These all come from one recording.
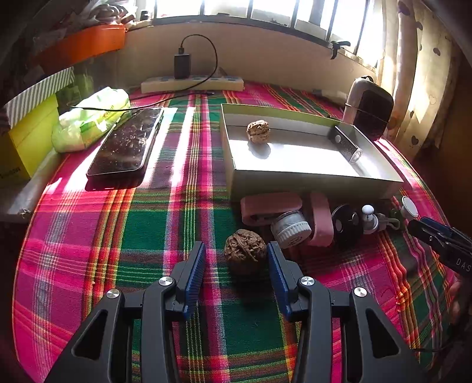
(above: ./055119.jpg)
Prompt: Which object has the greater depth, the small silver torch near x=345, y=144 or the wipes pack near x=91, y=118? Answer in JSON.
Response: {"value": "small silver torch"}

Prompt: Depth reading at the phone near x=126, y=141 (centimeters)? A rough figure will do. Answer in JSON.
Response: {"value_cm": 19}

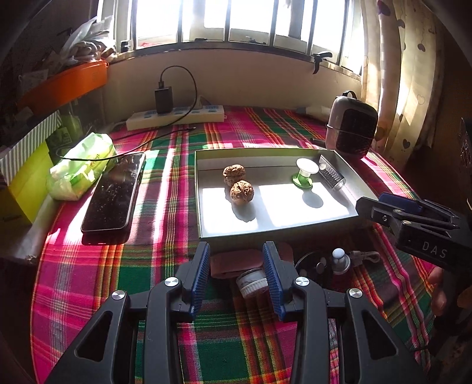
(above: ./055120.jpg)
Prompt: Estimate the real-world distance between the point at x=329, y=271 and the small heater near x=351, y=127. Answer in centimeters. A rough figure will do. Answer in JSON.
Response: {"value_cm": 29}

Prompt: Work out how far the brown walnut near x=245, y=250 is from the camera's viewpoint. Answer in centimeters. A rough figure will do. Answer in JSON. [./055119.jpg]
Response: {"value_cm": 11}

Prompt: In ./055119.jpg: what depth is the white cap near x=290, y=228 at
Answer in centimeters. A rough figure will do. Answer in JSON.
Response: {"value_cm": 12}

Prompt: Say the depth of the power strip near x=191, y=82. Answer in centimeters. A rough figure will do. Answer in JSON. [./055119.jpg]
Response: {"value_cm": 37}

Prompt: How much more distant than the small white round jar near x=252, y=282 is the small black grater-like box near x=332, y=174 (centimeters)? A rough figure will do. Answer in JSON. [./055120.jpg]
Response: {"value_cm": 12}

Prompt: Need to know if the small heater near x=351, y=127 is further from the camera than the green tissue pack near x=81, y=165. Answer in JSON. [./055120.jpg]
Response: {"value": true}

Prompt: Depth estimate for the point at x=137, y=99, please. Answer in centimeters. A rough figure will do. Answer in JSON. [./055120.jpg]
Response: {"value_cm": 43}

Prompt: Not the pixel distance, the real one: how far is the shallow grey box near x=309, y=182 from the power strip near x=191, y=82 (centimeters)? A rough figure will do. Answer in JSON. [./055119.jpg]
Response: {"value_cm": 37}

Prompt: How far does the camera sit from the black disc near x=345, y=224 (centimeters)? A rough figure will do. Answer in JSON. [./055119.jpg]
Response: {"value_cm": 14}

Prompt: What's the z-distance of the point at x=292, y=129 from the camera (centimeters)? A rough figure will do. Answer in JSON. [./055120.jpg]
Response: {"value_cm": 43}

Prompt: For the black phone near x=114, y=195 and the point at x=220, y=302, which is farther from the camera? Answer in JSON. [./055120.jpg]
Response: {"value": "black phone near x=114, y=195"}

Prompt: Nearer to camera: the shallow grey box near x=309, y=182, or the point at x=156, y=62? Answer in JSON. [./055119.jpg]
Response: {"value": "shallow grey box near x=309, y=182"}

